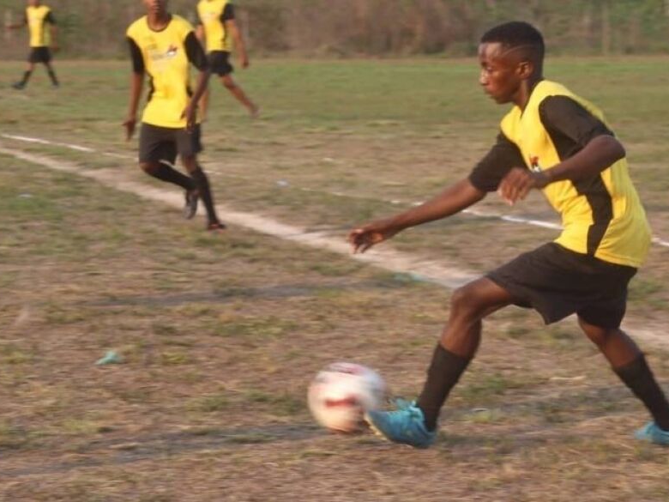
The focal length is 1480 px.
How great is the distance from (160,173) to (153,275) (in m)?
1.93

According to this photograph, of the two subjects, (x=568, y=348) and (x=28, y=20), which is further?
(x=28, y=20)

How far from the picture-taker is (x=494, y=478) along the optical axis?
4.86 m

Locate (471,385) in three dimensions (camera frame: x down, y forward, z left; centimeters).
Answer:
(55, 610, -56)

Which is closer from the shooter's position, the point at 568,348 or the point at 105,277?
the point at 568,348

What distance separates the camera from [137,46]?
406 inches

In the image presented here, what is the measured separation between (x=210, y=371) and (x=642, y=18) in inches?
1801

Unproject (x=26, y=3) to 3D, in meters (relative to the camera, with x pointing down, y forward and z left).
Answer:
(-8.64, 51.94, 10.78)

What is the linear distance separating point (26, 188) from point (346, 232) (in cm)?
355

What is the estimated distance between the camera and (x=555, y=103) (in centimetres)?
483

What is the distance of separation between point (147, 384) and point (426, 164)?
887 centimetres

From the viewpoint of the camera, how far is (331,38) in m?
46.9

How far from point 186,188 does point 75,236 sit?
97 centimetres

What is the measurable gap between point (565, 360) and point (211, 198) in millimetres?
4379

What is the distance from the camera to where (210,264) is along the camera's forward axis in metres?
9.17

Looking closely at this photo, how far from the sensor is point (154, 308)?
779 cm

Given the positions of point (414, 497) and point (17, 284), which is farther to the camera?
point (17, 284)

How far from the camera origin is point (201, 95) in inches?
400

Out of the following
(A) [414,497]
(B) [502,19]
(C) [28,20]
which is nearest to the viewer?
(A) [414,497]

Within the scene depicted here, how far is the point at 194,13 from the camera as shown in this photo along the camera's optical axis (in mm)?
49969

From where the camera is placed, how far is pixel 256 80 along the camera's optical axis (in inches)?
1251

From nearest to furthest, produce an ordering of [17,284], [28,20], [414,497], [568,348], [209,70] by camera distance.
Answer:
1. [414,497]
2. [568,348]
3. [17,284]
4. [209,70]
5. [28,20]

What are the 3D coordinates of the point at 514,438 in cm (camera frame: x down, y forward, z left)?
(67, 533, -65)
